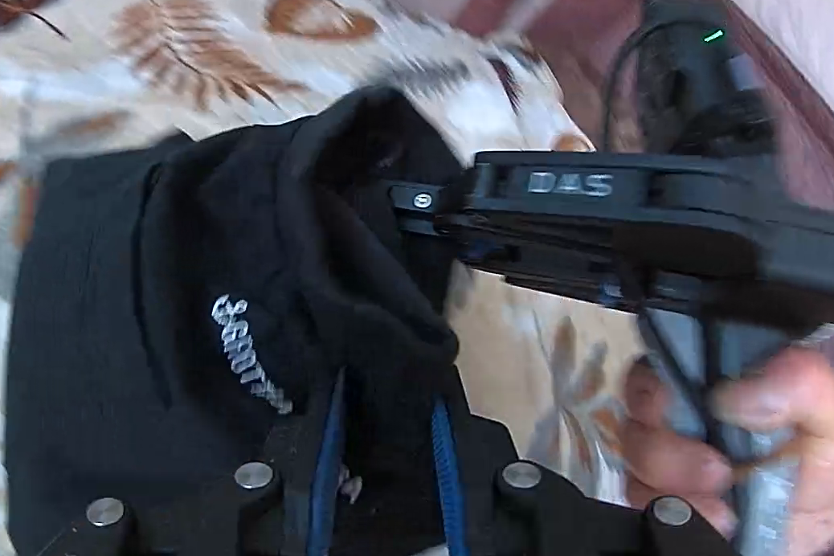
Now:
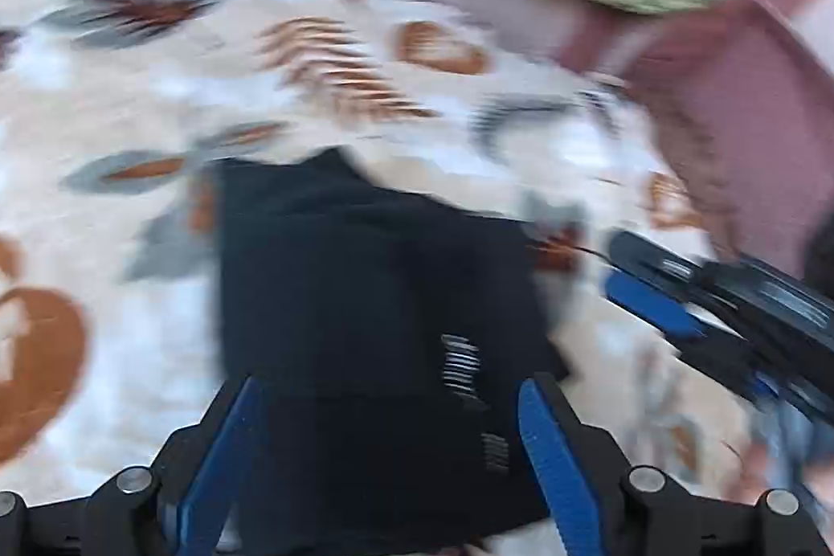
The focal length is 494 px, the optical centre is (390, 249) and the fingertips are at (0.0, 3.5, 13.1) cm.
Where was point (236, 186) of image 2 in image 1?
[49, 185]
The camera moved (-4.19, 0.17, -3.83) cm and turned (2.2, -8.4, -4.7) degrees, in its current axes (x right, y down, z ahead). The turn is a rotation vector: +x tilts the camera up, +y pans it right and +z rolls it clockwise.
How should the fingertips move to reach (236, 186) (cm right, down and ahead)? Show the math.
In image 1: (49, 185)
Lens distortion: too large to triangulate
Estimated depth ≈ 25.5 cm
Right of the camera ≈ -8.3 cm
Down from the camera ≈ -3.4 cm
Offset = (right, down, depth) − fingertips = (-8.3, -3.4, 25.5) − (0.0, 3.5, 13.1) = (-8.3, -6.9, 12.4) cm
Would the fingertips close on that exact spot? no
